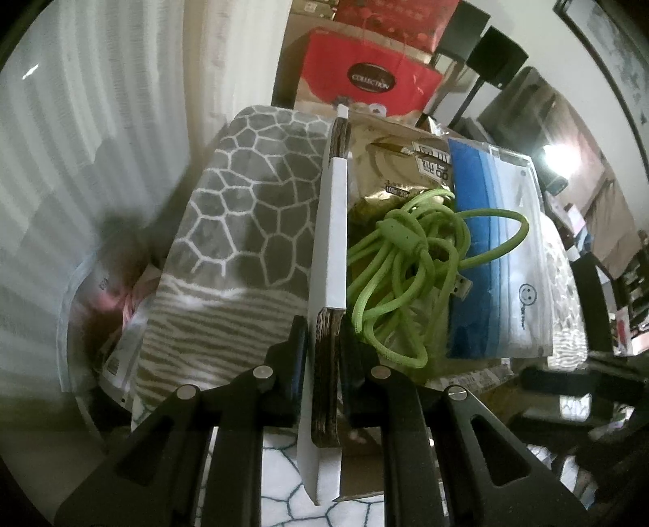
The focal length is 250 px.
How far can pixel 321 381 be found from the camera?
0.299 ft

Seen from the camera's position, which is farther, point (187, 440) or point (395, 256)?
point (395, 256)

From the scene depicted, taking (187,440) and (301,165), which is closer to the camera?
(187,440)

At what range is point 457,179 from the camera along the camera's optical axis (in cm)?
16.0

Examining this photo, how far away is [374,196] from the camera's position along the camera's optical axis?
0.14m

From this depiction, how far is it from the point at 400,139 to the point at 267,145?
0.12 m

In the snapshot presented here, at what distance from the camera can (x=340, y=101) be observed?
41.2cm

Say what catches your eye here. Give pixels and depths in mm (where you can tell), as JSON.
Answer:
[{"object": "tangled green cable", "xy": [410, 260]}, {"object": "cardboard box", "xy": [327, 365], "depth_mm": 94}]

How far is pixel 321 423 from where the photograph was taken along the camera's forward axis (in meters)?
0.08

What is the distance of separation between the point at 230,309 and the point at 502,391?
0.23 m

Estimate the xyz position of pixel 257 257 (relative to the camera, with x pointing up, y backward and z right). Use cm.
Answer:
(0.7, -16.3, -4.4)

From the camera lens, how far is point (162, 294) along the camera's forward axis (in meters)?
0.14

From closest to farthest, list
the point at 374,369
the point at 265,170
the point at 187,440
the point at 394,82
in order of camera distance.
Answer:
1. the point at 187,440
2. the point at 374,369
3. the point at 265,170
4. the point at 394,82

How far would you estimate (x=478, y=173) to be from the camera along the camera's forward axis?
6.32 inches

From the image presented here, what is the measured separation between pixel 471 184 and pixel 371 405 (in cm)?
17.1

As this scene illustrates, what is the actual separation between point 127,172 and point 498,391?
0.44 m

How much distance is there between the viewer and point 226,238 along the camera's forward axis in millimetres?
163

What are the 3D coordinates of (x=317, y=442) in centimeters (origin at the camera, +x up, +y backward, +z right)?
(-6.7, -7.8, -0.2)
